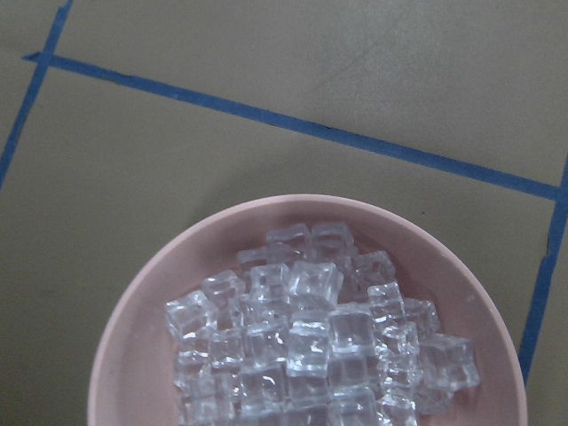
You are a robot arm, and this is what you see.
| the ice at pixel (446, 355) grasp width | 0.027 m |
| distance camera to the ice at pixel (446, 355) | 0.220 m |
